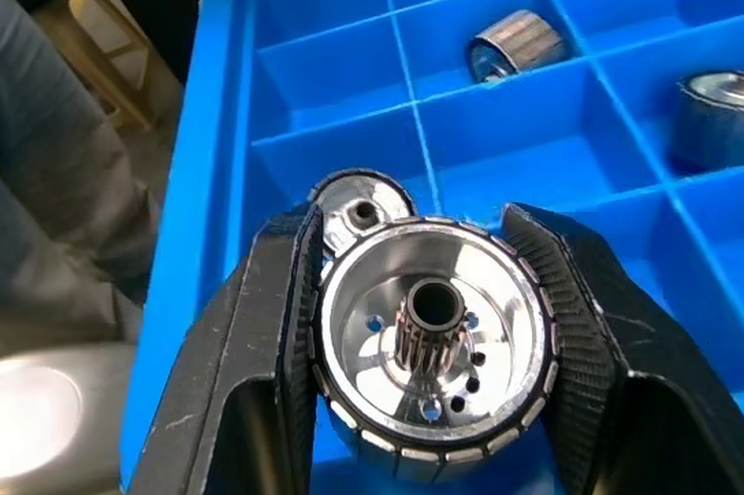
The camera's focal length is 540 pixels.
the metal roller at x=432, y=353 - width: 1.3 inches
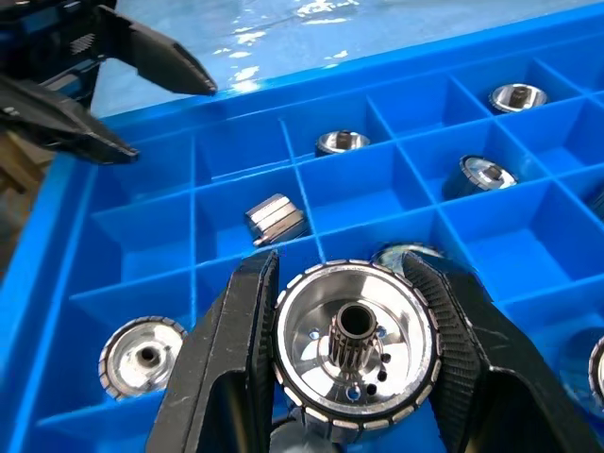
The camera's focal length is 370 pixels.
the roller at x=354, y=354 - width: 1.3 inches
